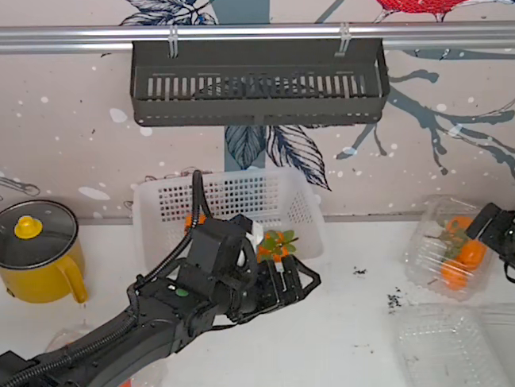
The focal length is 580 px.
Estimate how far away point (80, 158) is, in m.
1.150
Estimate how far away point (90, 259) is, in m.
1.172
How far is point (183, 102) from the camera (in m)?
1.068
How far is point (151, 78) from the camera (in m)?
0.960
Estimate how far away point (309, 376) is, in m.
0.988
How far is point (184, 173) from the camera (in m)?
1.195
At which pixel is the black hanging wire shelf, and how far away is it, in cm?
(174, 82), 95.3 cm
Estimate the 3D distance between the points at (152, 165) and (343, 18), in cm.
45.7
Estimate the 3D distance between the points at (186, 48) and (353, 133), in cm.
38.0
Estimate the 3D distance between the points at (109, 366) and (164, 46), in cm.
59.2
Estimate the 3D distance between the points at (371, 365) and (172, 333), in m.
0.496
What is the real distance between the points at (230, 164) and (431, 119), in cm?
39.8
